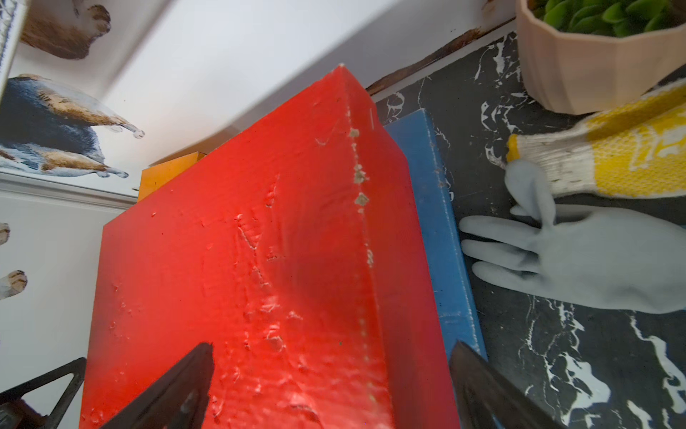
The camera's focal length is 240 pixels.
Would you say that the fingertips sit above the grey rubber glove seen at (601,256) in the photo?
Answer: No.
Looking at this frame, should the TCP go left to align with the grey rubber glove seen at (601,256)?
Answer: No.
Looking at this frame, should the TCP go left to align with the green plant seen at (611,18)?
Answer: No.
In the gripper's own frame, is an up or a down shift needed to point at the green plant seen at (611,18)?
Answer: Up.
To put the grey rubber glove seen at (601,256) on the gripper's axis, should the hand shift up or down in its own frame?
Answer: Down.
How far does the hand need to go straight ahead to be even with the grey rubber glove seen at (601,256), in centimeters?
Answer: 10.7 cm.
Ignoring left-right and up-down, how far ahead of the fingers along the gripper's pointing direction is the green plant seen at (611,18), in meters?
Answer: 0.135 m.
